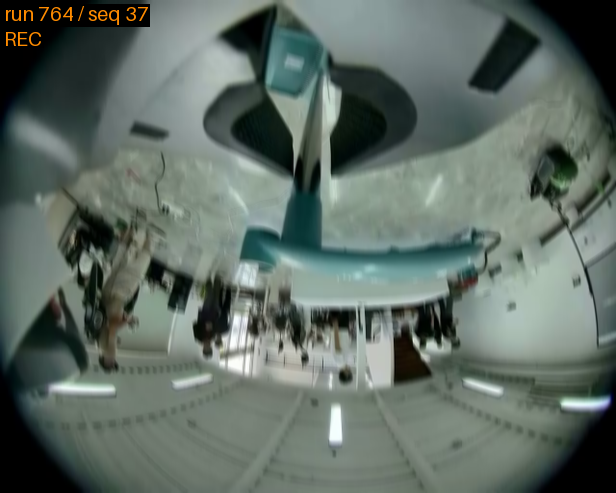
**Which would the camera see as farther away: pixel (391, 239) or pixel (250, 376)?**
pixel (250, 376)

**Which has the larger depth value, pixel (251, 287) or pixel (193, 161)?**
pixel (251, 287)

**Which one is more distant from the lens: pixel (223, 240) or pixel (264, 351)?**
pixel (264, 351)

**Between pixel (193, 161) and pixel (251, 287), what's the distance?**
12.4 feet

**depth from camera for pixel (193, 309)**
13.3 feet

